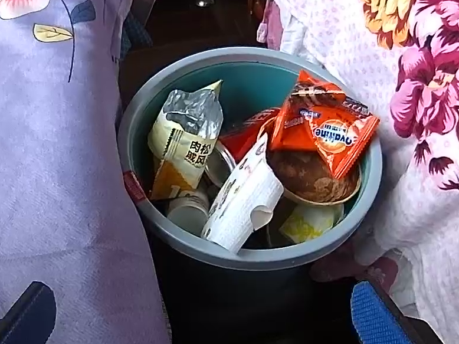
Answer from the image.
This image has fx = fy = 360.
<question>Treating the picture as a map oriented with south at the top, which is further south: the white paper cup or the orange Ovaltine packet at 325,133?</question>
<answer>the orange Ovaltine packet</answer>
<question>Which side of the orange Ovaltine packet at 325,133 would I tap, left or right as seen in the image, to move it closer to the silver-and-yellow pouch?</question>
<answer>right</answer>
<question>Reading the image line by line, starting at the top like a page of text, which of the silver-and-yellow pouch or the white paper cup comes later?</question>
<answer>the white paper cup</answer>
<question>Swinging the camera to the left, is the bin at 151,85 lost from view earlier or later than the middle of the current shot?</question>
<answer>later</answer>
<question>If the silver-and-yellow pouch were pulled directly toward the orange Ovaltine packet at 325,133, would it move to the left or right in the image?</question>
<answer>right</answer>
